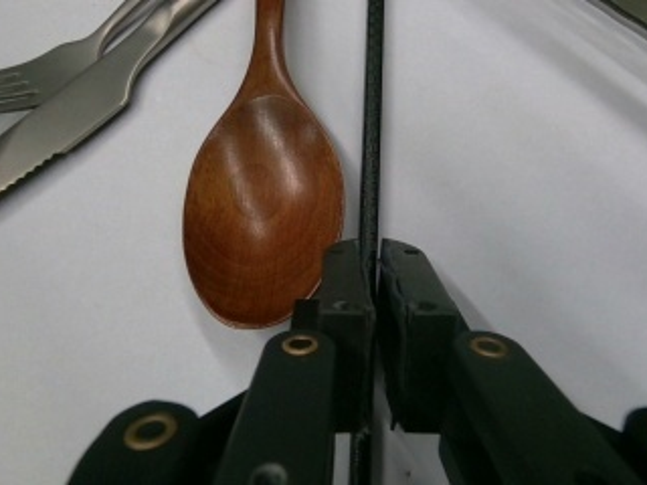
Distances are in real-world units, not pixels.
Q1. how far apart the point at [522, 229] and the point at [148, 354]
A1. 0.101 m

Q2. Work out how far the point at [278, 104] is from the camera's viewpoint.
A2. 0.119 m

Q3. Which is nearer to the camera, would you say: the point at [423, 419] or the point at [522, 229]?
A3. The point at [423, 419]

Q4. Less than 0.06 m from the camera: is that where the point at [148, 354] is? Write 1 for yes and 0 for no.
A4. 0

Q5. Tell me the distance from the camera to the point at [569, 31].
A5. 0.139 m

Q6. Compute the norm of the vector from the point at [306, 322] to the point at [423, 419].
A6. 0.026 m

